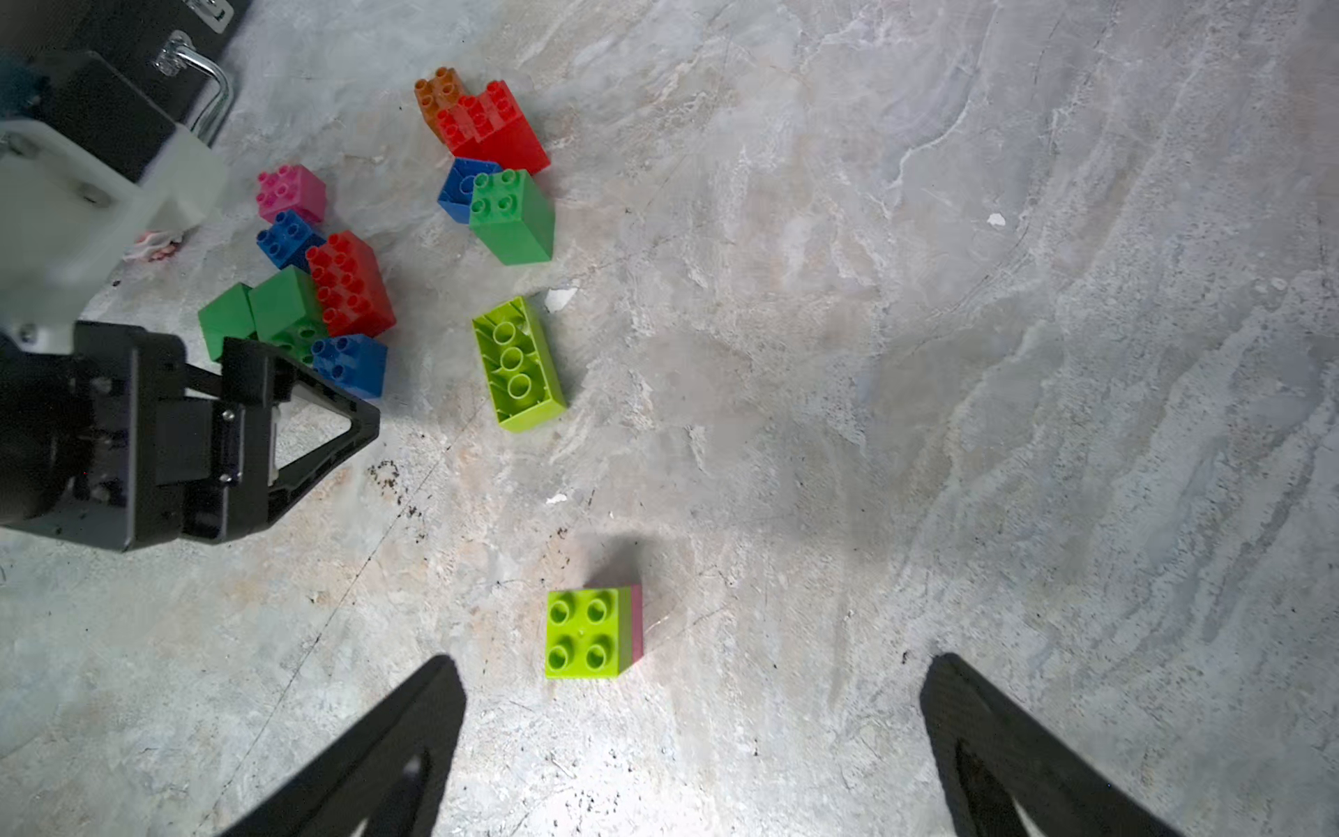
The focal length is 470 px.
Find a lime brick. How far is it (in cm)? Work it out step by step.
Pixel: (527, 399)
Edge pixels: (498, 307), (536, 424)
Size in pixels = √((536 - 498)² + (424 - 307)²) = 123 px
True size ≈ 6.9 cm
Distance from the camera = focal length × true size / size in pixels = 470 × 6.9 / 123 = 26.4 cm
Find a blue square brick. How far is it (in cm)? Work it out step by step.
Pixel: (286, 242)
Edge pixels: (273, 263), (310, 225)
Size in pixels = √((310 - 273)² + (263 - 225)²) = 53 px
True size ≈ 3.4 cm
Distance from the camera = focal length × true size / size in pixels = 470 × 3.4 / 53 = 30.2 cm
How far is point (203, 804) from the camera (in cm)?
23.9
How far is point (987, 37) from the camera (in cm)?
29.2
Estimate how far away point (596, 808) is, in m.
0.213
